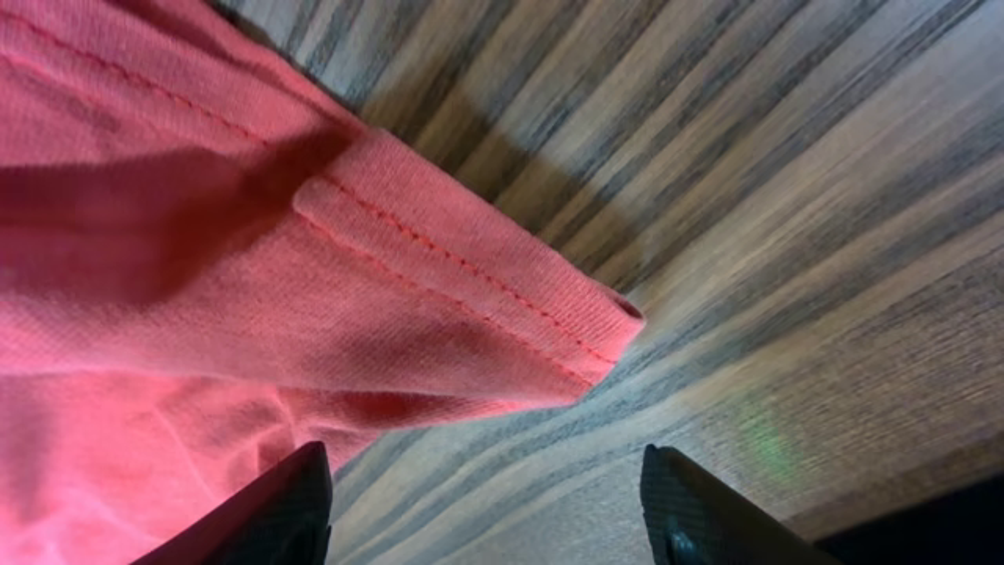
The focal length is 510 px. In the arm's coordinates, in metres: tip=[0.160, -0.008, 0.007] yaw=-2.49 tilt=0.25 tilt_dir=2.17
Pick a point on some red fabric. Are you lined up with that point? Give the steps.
Red fabric: at (273, 295)
Where the gripper would land: (496, 425)
Gap right in the picture ≈ -0.029 m
Gap up in the picture ≈ 0.045 m
Picture right, in the arm's axes = (cos(yaw), sin(yaw)) = (cos(-2.49), sin(-2.49)) = (-0.795, -0.606)
Picture up, in the arm's axes = (-sin(yaw), cos(yaw)) = (0.606, -0.795)
Move = gap right × picture right + gap up × picture up = -0.029 × (-0.795, -0.606) + 0.045 × (0.606, -0.795) = (0.050, -0.018) m
Goal = tip + move = (0.160, -0.008) + (0.050, -0.018) = (0.210, -0.026) m
Length of the move = √(0.050² + (-0.018)²) = 0.053 m
Lined up (within 0.02 m)? 0.053 ≥ 0.02, so no
